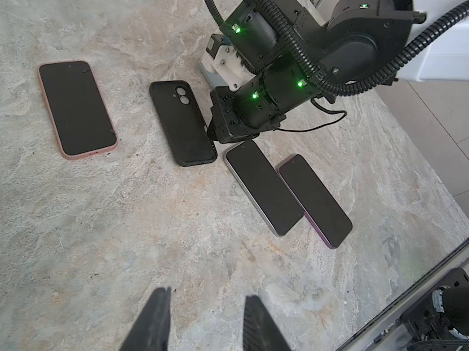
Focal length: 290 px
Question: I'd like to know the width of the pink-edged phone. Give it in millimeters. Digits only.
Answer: 72

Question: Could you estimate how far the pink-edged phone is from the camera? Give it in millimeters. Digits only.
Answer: 407

